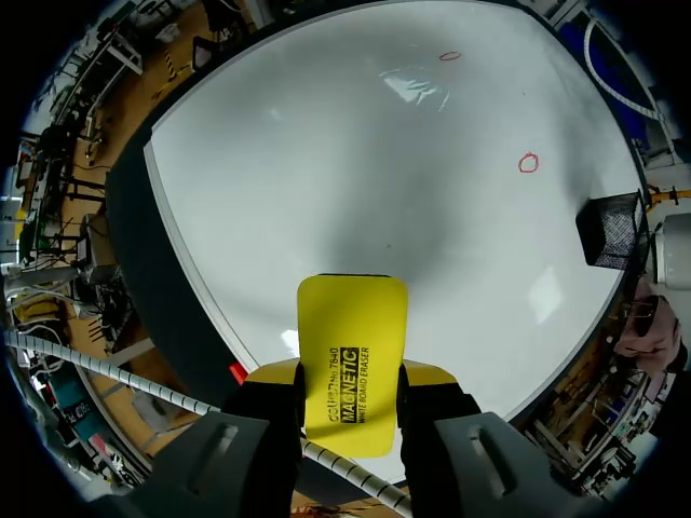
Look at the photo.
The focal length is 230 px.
The depth at the eraser located at column 348, row 360 is ninety-one millimetres.
From the eraser located at column 348, row 360 to the surface at column 201, row 352 it is one hundred ninety-five millimetres.
The surface at column 177, row 195 has a depth from the camera of one hundred eighty-one millimetres.
The depth of the surface at column 432, row 76 is one hundred sixty-eight millimetres.
Measured point to point, the surface at column 432, row 76 and the surface at column 177, row 195 are two hundred ninety-nine millimetres apart.
